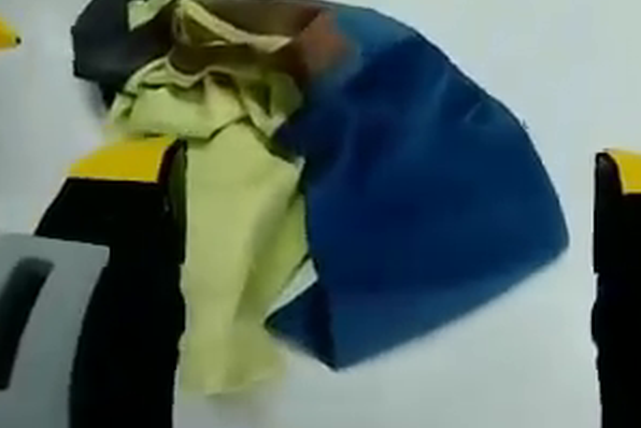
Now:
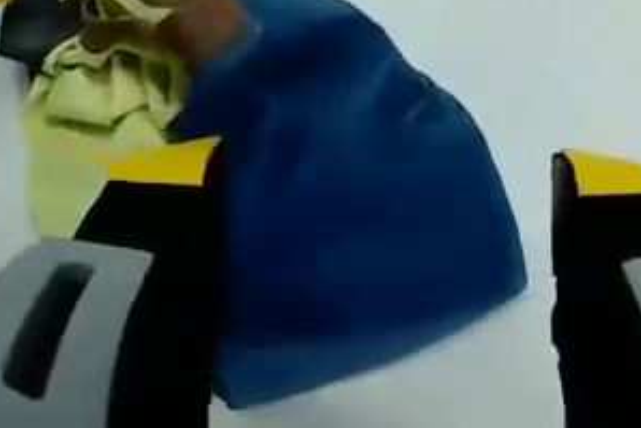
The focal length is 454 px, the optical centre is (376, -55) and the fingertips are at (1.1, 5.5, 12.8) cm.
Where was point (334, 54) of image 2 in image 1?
[403, 71]
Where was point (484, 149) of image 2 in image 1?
[527, 144]
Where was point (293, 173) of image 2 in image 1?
[373, 171]
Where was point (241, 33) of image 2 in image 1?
[345, 56]
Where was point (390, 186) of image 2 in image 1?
[455, 176]
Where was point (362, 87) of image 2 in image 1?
[427, 97]
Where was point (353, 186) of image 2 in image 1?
[426, 177]
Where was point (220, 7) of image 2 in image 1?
[327, 35]
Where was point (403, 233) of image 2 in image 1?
[469, 212]
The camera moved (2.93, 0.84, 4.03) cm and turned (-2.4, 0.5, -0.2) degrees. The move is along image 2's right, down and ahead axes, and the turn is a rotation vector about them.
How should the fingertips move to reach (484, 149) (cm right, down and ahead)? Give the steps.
Same point in image 1: (527, 144)
Lens distortion: too large to triangulate
Depth ≈ 15.9 cm
Right of the camera ≈ 4.2 cm
Down from the camera ≈ 7.9 cm
Offset = (right, down, depth) - fingertips = (4.2, 7.9, 15.9) - (1.1, 5.5, 12.8) = (3.1, 2.4, 3.1) cm
If I closed now, would that point be between the fingertips? no
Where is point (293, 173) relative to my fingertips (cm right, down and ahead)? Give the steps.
Same point in image 1: (373, 171)
Lens distortion: too large to triangulate
Depth ≈ 15.3 cm
Right of the camera ≈ -3.1 cm
Down from the camera ≈ 8.5 cm
Offset = (right, down, depth) - fingertips = (-3.1, 8.5, 15.3) - (1.1, 5.5, 12.8) = (-4.2, 3.0, 2.5) cm
If I closed now, would that point be between the fingertips? no
